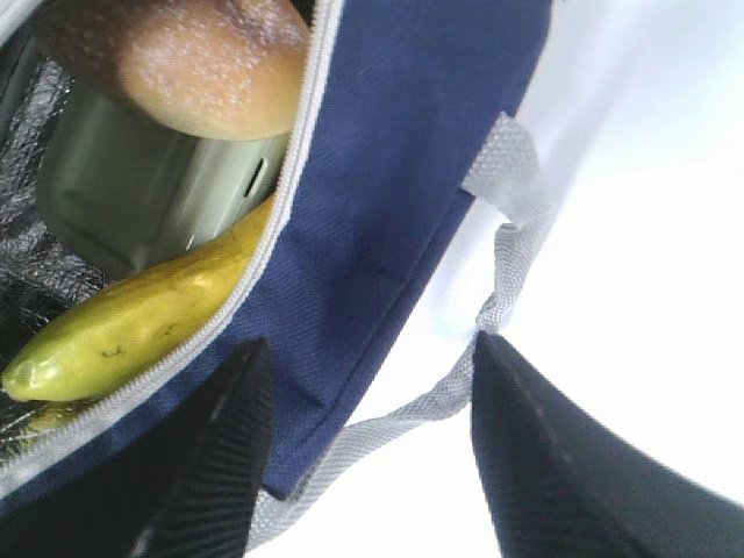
[INFO] forward TCP travel left to the banana at (x=107, y=340): 82 millimetres
[INFO] lateral gap from the jaws to the lunch bag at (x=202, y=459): 23 millimetres to the left
